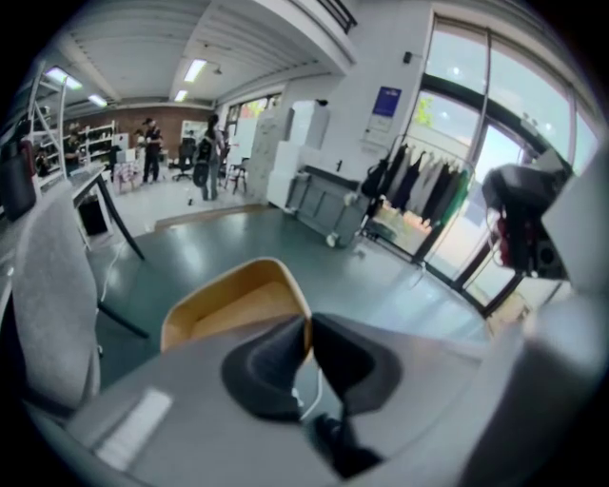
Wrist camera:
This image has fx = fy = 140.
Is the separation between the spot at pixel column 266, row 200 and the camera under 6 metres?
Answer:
yes
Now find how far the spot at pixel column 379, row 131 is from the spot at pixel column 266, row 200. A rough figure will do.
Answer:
around 2.1 metres
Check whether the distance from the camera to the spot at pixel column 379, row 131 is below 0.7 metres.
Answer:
no
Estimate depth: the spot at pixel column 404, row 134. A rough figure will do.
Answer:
around 1.3 metres
